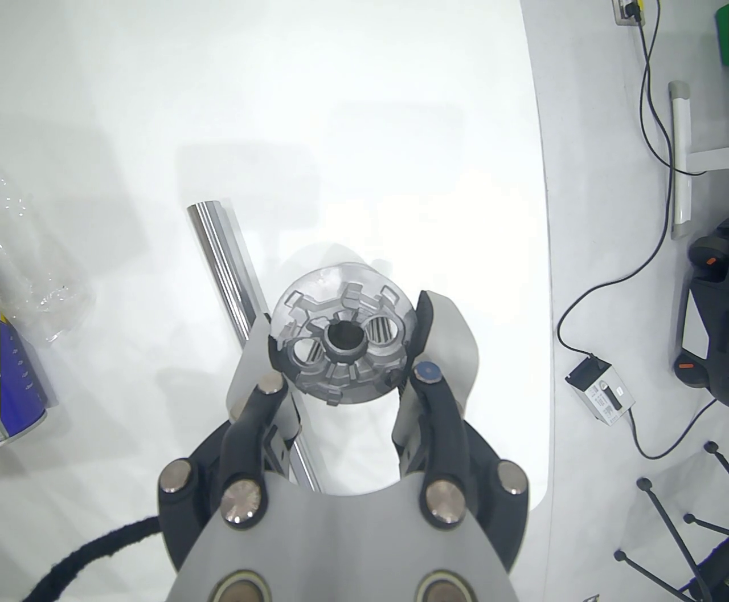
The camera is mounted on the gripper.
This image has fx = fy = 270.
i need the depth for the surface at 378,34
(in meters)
~0.124 m.
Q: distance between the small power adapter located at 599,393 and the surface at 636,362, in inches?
~9.7 in.
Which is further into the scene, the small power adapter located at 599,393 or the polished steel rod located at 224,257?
The small power adapter.
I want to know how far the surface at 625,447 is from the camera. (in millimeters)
~1013 mm.
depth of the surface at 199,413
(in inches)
~6.9 in.
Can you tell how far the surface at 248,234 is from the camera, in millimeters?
~146 mm.
